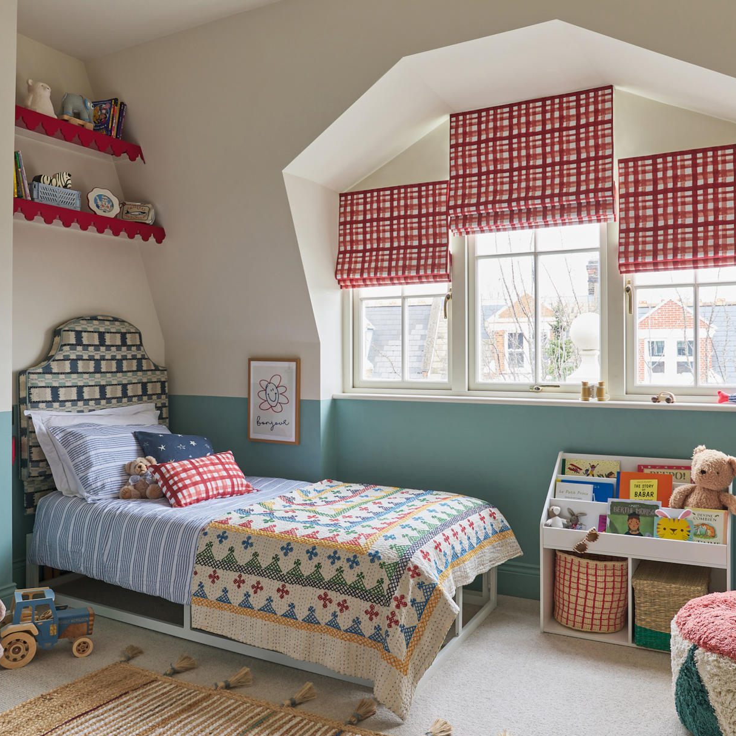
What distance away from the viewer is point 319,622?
90.8 inches

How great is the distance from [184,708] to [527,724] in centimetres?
113

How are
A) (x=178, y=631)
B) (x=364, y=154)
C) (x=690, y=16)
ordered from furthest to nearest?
1. (x=364, y=154)
2. (x=178, y=631)
3. (x=690, y=16)

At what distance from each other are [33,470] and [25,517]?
25 centimetres

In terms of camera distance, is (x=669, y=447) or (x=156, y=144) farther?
(x=156, y=144)

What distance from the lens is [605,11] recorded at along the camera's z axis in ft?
7.76

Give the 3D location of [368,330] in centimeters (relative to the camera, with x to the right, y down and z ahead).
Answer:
(1, -22, 375)

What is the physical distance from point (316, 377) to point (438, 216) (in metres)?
1.08

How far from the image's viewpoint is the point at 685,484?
2777 mm

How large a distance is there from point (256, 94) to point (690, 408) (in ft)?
8.02

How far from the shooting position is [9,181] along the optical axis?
2.84m

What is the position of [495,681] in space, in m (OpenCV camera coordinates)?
(0.46, 1.14, 2.38)

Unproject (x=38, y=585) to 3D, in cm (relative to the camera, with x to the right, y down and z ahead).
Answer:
(-162, 107, 322)

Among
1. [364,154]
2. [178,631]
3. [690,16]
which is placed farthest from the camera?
[364,154]

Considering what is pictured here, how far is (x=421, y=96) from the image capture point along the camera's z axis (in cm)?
309

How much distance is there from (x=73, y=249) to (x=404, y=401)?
6.42 ft

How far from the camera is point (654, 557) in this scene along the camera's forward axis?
8.39 ft

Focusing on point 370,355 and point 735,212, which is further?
point 370,355

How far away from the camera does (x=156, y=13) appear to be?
2.97m

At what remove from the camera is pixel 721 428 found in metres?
2.80

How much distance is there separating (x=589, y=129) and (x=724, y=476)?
1623mm

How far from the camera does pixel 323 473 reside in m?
3.63

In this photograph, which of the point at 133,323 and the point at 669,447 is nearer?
the point at 669,447
